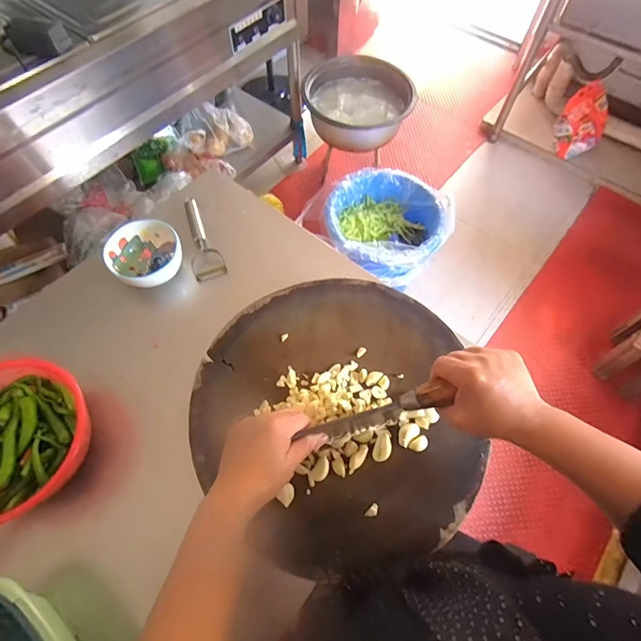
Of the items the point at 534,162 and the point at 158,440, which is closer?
the point at 158,440

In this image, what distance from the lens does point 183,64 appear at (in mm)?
1627

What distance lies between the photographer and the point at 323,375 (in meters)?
0.54

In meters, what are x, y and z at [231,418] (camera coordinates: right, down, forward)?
(-0.117, 0.127, 0.508)

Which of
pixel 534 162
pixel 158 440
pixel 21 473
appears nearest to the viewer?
pixel 21 473

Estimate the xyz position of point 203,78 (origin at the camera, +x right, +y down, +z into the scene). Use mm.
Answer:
(-513, -1063, 1708)

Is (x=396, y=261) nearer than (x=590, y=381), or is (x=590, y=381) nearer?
(x=396, y=261)

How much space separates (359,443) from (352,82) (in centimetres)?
155.7

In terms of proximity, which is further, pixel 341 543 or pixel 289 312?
pixel 289 312

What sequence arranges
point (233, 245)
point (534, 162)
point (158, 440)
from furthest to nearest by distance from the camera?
1. point (534, 162)
2. point (233, 245)
3. point (158, 440)

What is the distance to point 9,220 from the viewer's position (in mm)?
1223

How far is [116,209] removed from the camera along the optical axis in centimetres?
136.7

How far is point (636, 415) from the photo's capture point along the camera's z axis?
133.8cm

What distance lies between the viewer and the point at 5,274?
1.21 m

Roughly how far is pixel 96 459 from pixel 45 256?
1.00 metres

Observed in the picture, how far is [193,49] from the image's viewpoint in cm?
161.3

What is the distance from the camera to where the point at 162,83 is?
5.344 ft

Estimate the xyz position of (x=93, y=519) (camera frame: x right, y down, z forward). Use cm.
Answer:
(-28.2, 24.8, 48.4)

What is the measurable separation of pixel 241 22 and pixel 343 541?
1405 millimetres

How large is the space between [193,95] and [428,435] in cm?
182.0

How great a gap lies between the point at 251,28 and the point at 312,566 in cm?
142.7

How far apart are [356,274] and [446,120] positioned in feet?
6.17

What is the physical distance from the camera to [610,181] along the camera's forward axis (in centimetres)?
208.9
